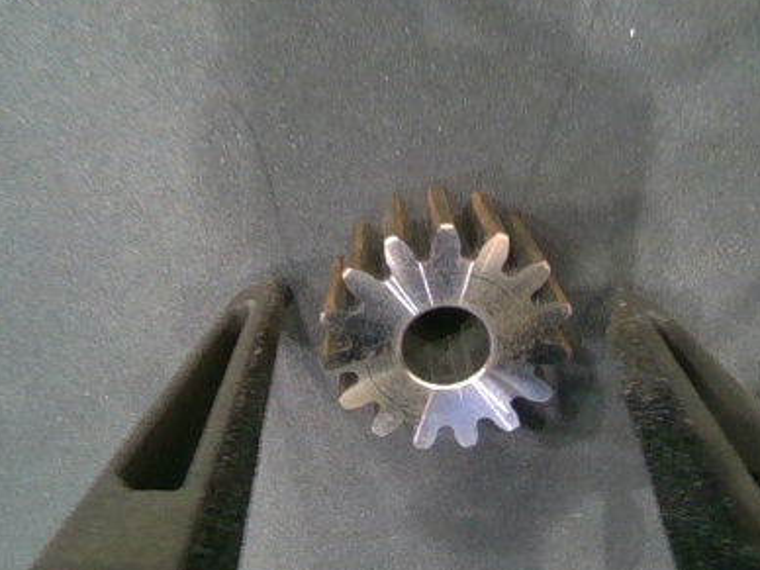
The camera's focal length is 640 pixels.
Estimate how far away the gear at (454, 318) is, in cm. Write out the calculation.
True size ≈ 4.2 cm
Endpoints: (322, 318), (565, 318)
Size in pixels = 565 − 322 = 243 px
Distance = focal length × true size / size in pixels = 640 × 4.2 / 243 = 11.1 cm
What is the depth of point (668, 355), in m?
0.102
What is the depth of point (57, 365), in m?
0.138
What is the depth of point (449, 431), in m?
0.146
